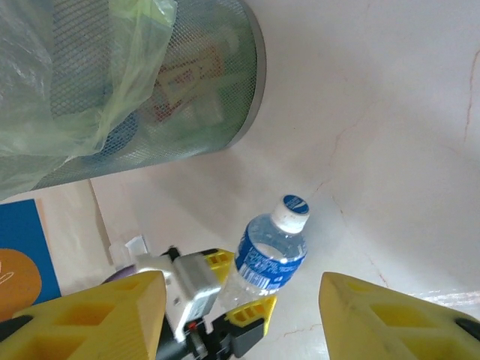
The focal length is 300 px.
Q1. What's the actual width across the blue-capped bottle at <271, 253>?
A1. Roughly 6cm.

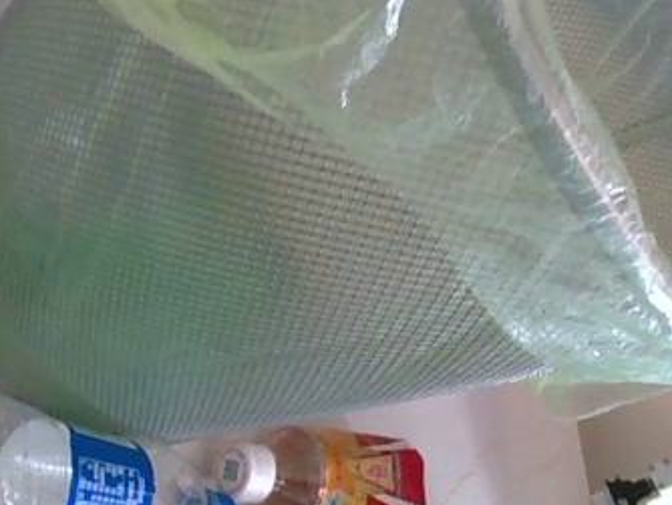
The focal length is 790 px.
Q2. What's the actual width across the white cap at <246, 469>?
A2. Roughly 3cm.

